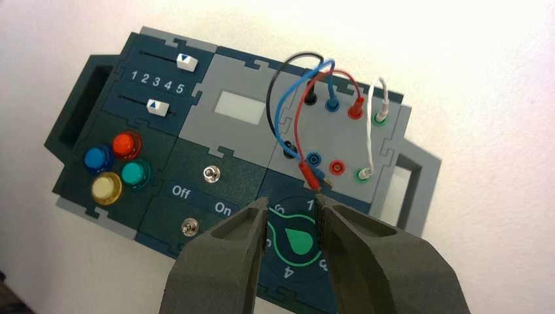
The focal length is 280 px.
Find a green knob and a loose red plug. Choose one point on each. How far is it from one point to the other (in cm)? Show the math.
Green knob: pixel (299, 240), depth ≈ 22.7 cm
Loose red plug: pixel (309, 176), depth ≈ 23.6 cm
Gap across the image ≈ 5.2 cm
Depth gap = 23.6 - 22.7 = 0.9 cm
Total distance = √(gap across the image² + depth gap²) = √(5.2² + 0.9²) = 5.3 cm
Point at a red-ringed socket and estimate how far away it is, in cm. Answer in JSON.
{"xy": [338, 167], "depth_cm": 25.4}
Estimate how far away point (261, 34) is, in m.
0.397
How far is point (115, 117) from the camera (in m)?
0.299
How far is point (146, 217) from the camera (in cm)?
27.1
